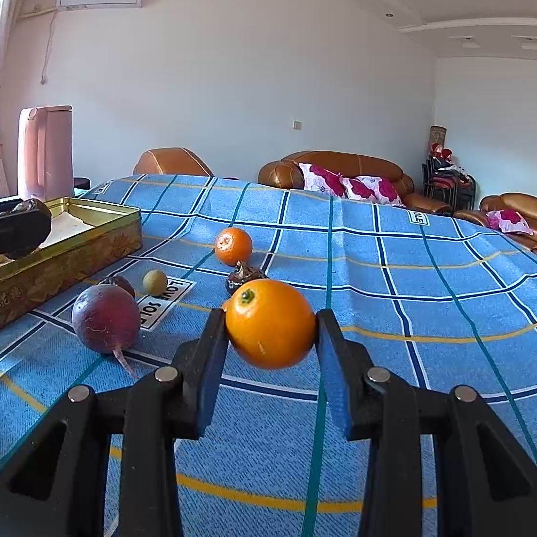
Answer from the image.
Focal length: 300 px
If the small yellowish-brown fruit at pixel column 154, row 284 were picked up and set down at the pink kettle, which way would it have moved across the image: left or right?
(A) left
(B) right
A
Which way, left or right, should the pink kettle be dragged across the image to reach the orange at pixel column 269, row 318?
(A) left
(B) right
B
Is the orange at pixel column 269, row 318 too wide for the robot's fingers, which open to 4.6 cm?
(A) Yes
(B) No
B
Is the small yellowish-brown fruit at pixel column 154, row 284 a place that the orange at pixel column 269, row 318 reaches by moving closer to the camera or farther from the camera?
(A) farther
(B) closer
A
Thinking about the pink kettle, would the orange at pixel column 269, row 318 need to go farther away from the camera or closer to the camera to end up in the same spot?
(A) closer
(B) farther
B
